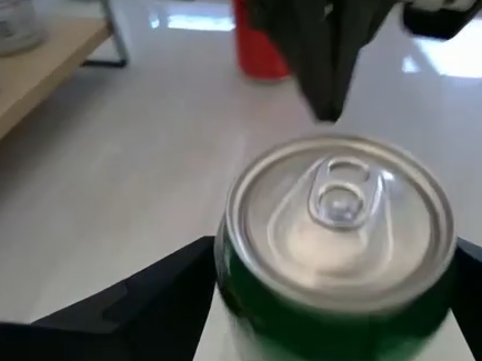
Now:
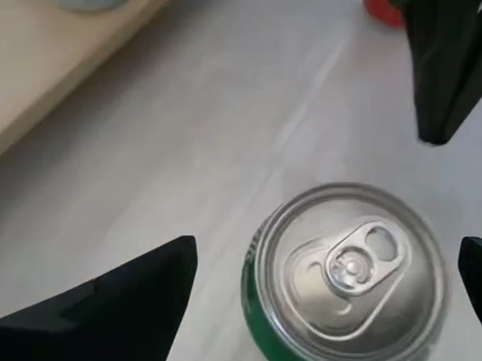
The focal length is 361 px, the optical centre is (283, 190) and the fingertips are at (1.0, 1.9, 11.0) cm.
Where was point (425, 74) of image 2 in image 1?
[301, 62]
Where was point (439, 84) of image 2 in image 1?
[314, 61]
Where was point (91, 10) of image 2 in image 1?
out of view
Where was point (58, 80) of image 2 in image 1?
out of view
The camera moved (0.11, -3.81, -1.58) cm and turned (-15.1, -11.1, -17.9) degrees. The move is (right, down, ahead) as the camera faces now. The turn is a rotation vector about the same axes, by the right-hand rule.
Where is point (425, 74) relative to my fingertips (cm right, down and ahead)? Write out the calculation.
Match in image 1: (301, 62)
Lens distortion: small
Without the rotation = (301, 62) rotated by (15.1, 11.1, 17.9) degrees = (443, -40)
Shift in y = -40 - 74 = -114 px
Pixels from centre = -40 - 190 = -230 px
Depth = (focal length * move down - pixels from centre * move ahead) / shift = (361 * (-3.81) - (-230) * (-1.58)) / (-114) = (-1375.41 - 363.4) / (-114) = -1738.81 / (-114) = 15.3 cm
Right of the camera = (x - centre x) * depth / focal length = (425 - 283) * 15.3 / 361 = 6.0 cm
Down from the camera = (y - centre y) * depth / focal length = (74 - 190) * 15.3 / 361 = -4.9 cm
From the fingertips = (right, down, depth) - fingertips = (6.0, -4.9, 15.3) - (1.0, 1.9, 11.0) = (5.0, -6.8, 4.3) cm
If I closed now, would that point be between the fingertips? no
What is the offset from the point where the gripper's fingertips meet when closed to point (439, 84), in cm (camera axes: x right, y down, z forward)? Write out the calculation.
Match in image 1: (314, 61)
Lens distortion: small
Without the rotation = (314, 61) rotated by (15.1, 11.1, 17.9) degrees = (459, -37)
Shift in y = -37 - 84 = -121 px
Pixels from centre = -37 - 190 = -227 px
Depth = (focal length * move down - pixels from centre * move ahead) / shift = (361 * (-3.81) - (-227) * (-1.58)) / (-121) = (-1375.41 - 358.66) / (-121) = -1734.07 / (-121) = 14.3 cm
Right of the camera = (x - centre x) * depth / focal length = (439 - 283) * 14.3 / 361 = 6.2 cm
Down from the camera = (y - centre y) * depth / focal length = (84 - 190) * 14.3 / 361 = -4.2 cm
From the fingertips = (right, down, depth) - fingertips = (6.2, -4.2, 14.3) - (1.0, 1.9, 11.0) = (5.2, -6.1, 3.3) cm
If I closed now, would that point be between the fingertips? no
